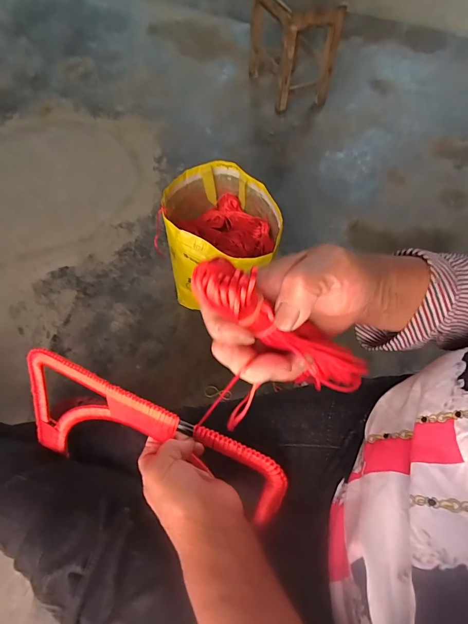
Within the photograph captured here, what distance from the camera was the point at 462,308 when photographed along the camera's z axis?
0.30 metres

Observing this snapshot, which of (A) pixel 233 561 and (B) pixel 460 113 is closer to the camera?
(A) pixel 233 561

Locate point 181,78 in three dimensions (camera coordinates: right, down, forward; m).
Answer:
(-0.196, -0.877, 1.305)

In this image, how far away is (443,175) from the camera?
3.506 ft

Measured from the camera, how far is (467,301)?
301mm

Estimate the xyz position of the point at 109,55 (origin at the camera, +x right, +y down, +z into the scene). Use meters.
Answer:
(-0.493, -1.018, 1.378)

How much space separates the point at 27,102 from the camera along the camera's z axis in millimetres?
1236

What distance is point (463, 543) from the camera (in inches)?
8.09

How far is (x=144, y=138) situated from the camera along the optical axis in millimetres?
1150

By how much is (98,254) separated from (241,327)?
2.737ft

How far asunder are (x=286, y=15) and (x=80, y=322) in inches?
41.80

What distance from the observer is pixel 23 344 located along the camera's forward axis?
2.598 feet

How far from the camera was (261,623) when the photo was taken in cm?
23.4

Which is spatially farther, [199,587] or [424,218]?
[424,218]

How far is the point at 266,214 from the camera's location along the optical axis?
2.505 ft

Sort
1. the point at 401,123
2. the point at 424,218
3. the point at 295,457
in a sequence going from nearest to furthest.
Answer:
the point at 295,457
the point at 424,218
the point at 401,123

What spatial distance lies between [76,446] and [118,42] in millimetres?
1679

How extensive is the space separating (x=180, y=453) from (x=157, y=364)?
1.596 ft

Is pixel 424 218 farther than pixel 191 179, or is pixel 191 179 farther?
pixel 424 218

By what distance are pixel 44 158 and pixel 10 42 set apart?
31.39 inches

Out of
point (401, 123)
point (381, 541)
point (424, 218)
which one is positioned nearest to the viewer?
point (381, 541)

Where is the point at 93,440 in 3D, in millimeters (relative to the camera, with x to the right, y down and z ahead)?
(-190, 174, 471)

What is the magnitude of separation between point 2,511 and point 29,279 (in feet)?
2.07
